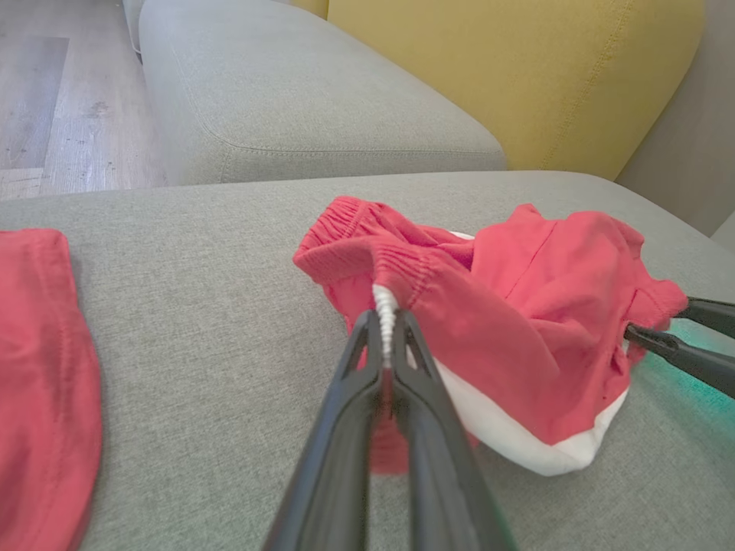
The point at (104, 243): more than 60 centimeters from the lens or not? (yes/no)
no
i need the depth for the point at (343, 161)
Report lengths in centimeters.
54.1 centimeters
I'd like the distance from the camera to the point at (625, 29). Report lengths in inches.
23.0 inches
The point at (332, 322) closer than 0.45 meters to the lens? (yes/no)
yes
